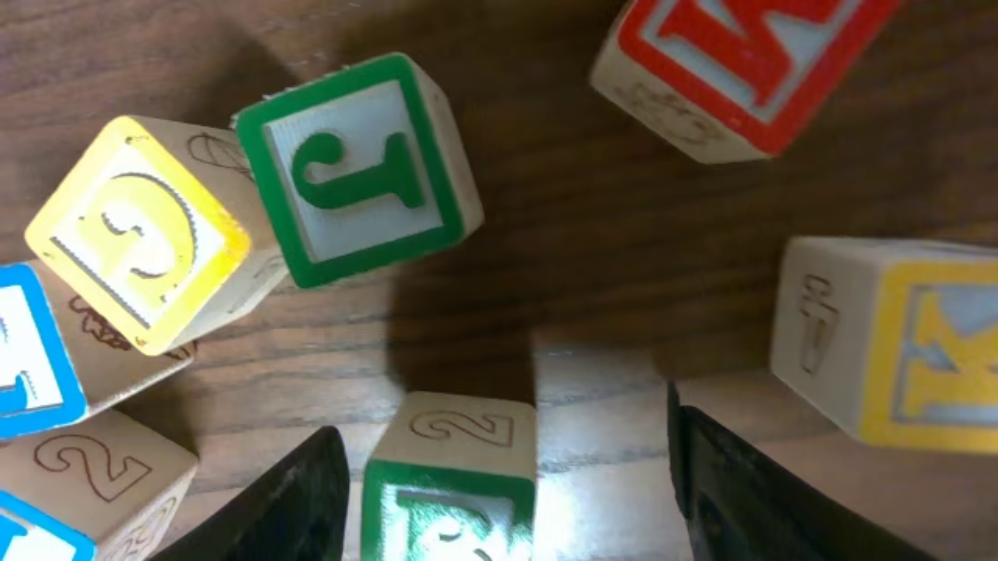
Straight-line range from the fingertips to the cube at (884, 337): 68 mm.
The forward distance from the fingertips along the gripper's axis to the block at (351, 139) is 7 mm.
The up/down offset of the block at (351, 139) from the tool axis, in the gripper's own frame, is 58 mm up.
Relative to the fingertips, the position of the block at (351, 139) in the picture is higher.
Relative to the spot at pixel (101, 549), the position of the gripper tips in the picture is higher.
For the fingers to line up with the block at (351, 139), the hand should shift 22 mm to the left.
